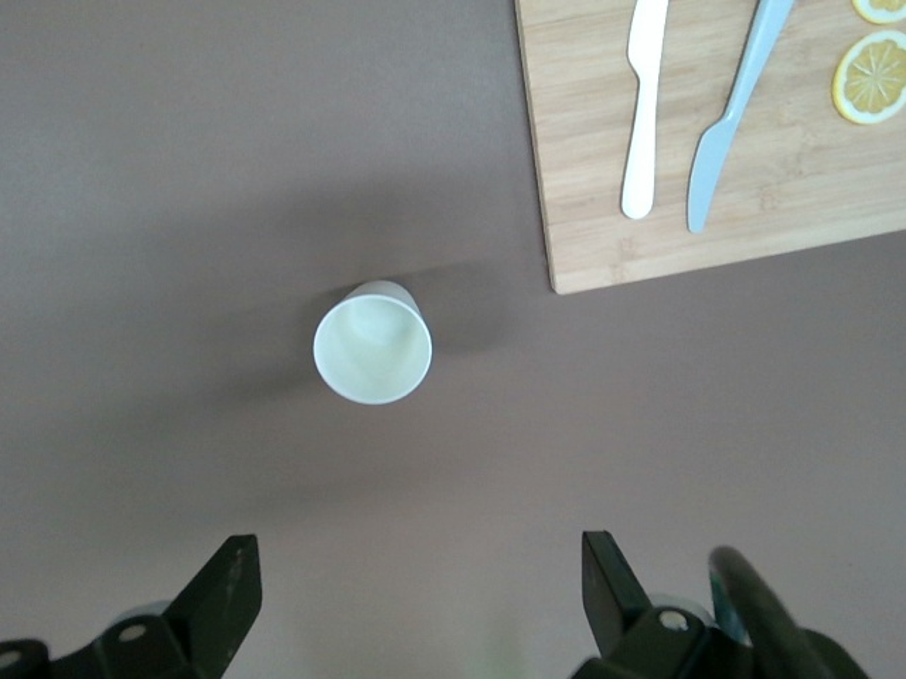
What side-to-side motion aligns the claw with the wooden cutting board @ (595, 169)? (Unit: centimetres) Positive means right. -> 11.2
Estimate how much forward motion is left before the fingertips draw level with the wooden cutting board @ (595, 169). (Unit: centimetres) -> 24.4
